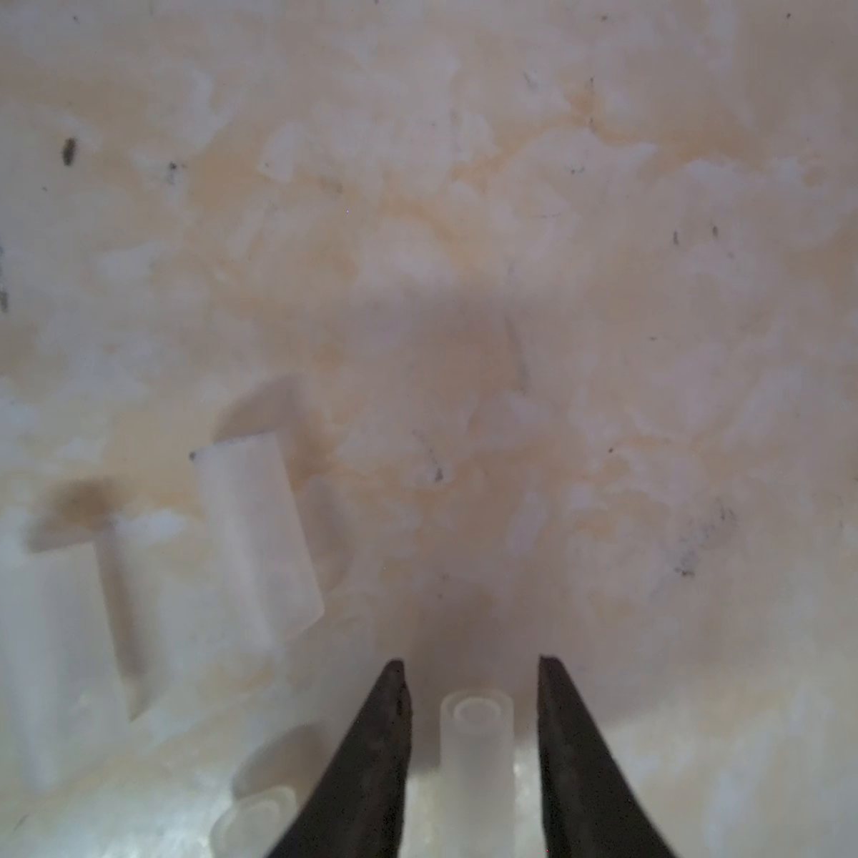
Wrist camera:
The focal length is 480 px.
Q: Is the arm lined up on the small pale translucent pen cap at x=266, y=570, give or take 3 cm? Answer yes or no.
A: no
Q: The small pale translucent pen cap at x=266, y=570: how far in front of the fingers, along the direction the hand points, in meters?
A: 0.012 m
